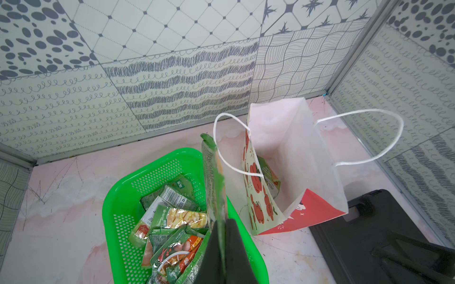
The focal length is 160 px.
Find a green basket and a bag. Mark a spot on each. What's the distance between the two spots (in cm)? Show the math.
Green basket: at (124, 211), depth ≈ 40.4 cm
Bag: at (283, 133), depth ≈ 42.0 cm
Offset across the image ≈ 45.1 cm
Depth offset = 42.0 − 40.4 = 1.6 cm
Total distance = √(offset across the image² + depth offset²) = √(45.1² + 1.6²) = 45.1 cm
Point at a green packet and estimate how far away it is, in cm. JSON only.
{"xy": [169, 218], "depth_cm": 38.6}
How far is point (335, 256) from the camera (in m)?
0.36
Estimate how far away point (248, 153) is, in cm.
33.8
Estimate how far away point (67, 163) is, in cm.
52.8
